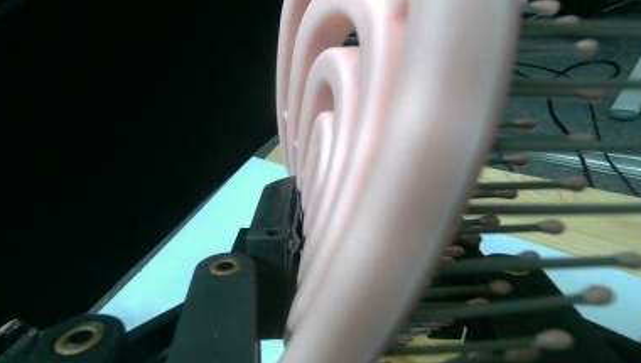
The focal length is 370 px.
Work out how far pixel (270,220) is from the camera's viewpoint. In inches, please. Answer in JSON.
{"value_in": 3.4}

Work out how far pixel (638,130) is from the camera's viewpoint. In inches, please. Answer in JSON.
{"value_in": 42.9}

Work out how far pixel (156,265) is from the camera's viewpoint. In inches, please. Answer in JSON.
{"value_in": 20.4}

